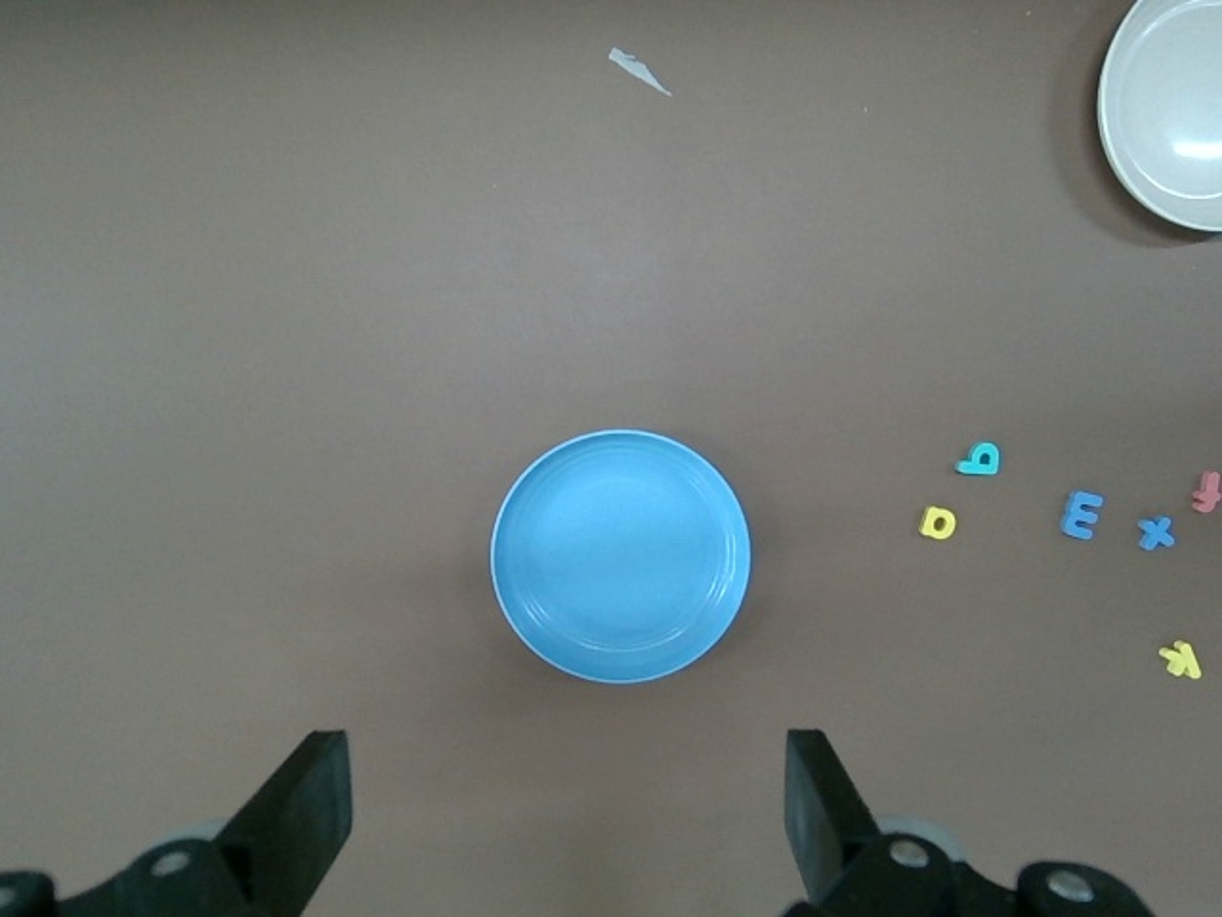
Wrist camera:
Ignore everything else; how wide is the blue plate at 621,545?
Roughly 19.6 cm.
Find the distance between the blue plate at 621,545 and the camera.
Roughly 58.0 cm.
